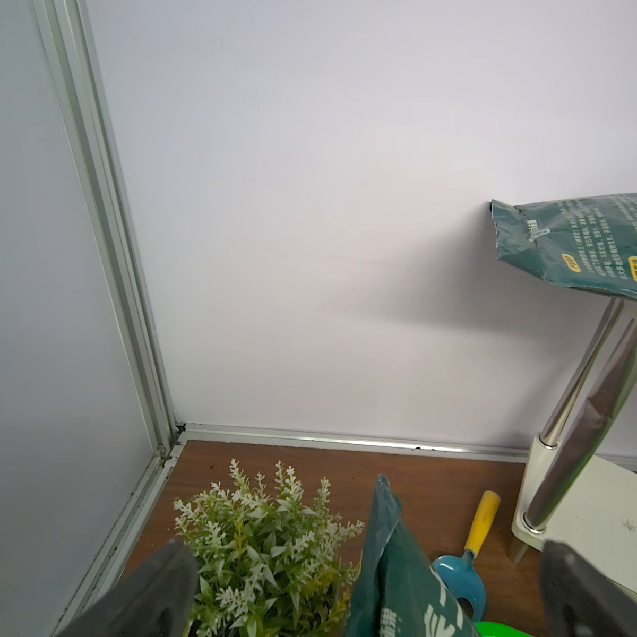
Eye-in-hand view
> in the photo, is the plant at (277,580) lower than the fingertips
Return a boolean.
true
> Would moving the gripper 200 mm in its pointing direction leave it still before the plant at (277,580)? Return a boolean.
false
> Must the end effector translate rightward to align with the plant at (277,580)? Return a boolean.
false
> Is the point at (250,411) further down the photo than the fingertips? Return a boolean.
false
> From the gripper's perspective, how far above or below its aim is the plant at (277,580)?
down by 162 mm
